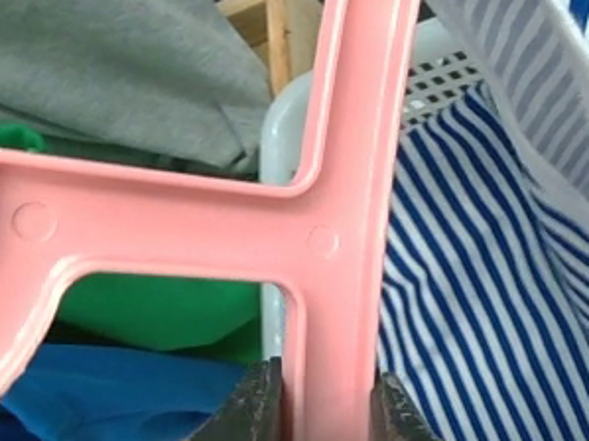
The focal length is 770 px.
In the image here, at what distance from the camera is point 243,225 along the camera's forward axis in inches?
4.82

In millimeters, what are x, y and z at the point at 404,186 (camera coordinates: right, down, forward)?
(55, -16, 380)

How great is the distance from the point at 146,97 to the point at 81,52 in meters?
0.05

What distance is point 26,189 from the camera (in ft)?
0.36

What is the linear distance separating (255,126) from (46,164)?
427 millimetres

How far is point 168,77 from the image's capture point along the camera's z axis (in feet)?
1.65

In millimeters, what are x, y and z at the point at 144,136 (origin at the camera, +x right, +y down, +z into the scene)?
(-97, -54, 516)

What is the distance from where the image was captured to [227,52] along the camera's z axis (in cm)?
51.0

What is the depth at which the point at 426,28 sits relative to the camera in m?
0.40

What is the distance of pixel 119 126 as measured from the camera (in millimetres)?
507

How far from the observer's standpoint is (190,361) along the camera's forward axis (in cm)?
44.0

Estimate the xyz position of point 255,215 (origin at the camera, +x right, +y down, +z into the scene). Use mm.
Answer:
(-6, -1, 123)

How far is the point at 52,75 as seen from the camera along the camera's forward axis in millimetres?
475

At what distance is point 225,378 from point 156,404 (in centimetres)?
7.9

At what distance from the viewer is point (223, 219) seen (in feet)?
0.40

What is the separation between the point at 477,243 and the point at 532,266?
0.03 m
